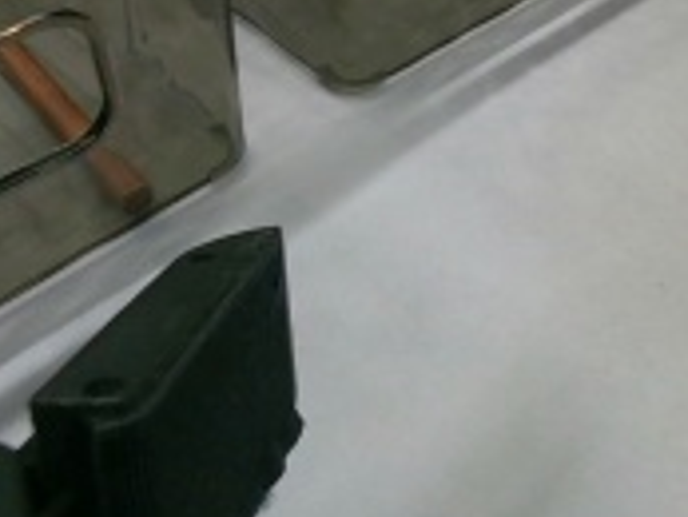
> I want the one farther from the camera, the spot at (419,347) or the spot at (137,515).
spot at (419,347)
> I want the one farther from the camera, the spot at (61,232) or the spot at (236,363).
spot at (61,232)
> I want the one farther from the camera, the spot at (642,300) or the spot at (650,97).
spot at (650,97)
